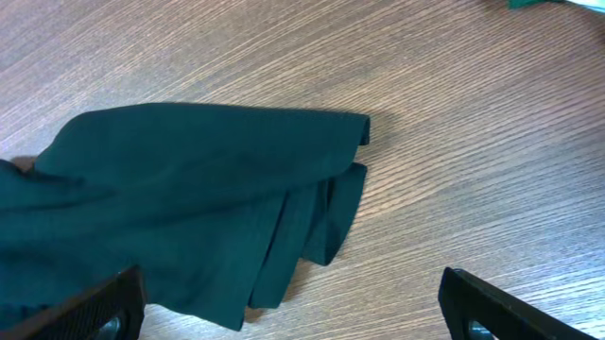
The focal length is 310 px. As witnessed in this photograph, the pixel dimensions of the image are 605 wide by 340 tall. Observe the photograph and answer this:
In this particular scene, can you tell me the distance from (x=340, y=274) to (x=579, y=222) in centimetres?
15.8

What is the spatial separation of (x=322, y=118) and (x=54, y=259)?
0.842 feet

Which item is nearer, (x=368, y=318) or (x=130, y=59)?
(x=368, y=318)

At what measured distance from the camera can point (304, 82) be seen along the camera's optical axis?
0.790 feet

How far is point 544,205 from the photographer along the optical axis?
0.197 meters

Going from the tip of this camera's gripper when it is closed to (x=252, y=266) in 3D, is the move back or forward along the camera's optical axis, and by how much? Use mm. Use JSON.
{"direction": "forward", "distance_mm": 128}

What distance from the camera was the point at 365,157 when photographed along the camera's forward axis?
22.7cm

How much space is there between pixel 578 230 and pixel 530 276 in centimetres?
4.0

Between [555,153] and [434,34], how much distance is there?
11.3cm

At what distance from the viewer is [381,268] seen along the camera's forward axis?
0.222 metres

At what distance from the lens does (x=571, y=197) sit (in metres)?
0.194

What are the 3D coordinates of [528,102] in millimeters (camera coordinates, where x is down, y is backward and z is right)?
(-44, -201, 152)

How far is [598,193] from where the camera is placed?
0.190m

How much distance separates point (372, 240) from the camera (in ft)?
0.734

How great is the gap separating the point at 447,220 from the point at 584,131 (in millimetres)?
100

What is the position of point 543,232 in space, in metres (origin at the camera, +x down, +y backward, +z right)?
(0.041, -0.197, 0.158)

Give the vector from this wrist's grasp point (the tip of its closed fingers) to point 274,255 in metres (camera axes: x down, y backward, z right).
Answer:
(0.027, -0.127, -0.018)

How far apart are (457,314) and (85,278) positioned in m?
0.284

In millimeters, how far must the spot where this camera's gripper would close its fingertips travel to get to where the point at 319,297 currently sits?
152

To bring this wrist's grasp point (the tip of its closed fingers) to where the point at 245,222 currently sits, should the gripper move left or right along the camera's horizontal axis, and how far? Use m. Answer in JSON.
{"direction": "left", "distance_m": 0.041}

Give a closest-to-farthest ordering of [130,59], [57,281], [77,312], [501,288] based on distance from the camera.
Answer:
[77,312], [501,288], [57,281], [130,59]

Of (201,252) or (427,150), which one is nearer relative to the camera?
(427,150)

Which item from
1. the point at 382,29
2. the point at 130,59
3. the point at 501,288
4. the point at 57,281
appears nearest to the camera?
the point at 501,288

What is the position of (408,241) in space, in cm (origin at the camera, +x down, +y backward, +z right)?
(5.1, -21.7, 7.8)

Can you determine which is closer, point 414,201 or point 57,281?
point 414,201

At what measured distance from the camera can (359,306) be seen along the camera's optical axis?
0.737 ft

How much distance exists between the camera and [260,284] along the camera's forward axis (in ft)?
0.727
